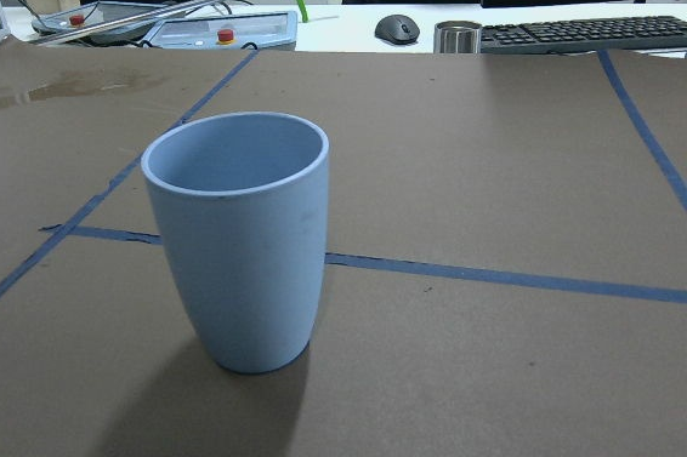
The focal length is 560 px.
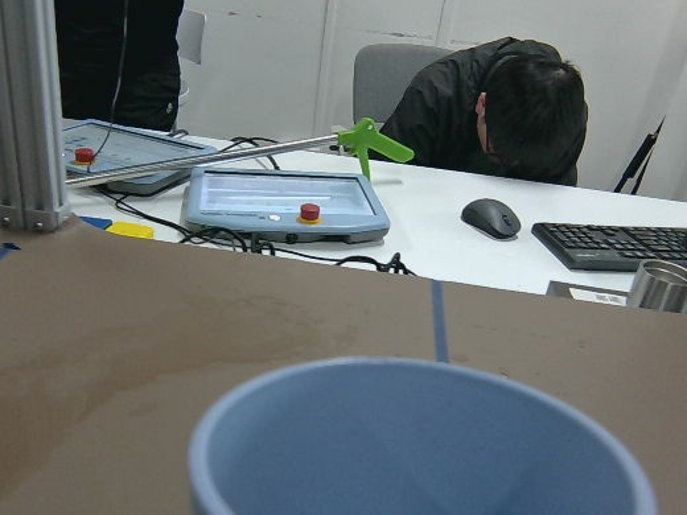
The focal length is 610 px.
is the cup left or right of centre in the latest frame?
right
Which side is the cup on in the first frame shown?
left
